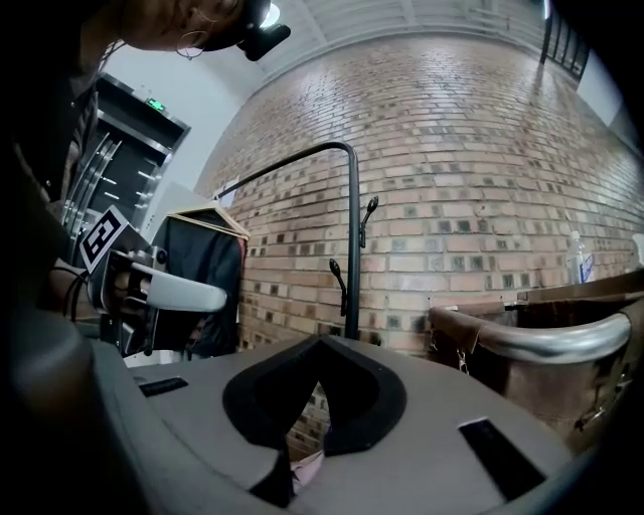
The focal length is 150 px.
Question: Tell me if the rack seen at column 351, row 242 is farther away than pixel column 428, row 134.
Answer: No

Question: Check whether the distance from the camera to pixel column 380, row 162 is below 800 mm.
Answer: Yes

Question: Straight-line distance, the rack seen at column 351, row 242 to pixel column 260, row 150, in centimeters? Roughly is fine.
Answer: 130 cm or so.

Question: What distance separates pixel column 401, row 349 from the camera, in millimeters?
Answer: Maybe 402 mm.

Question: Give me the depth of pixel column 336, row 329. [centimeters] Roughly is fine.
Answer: It's roughly 51 cm from the lens.

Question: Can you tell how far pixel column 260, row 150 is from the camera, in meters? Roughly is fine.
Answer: Roughly 1.08 m from the viewpoint.

